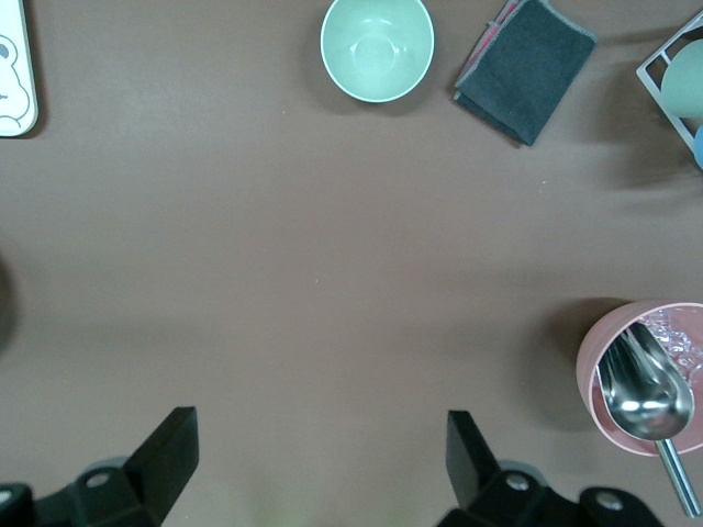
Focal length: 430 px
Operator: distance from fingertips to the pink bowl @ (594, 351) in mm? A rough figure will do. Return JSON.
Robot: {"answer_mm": 447}
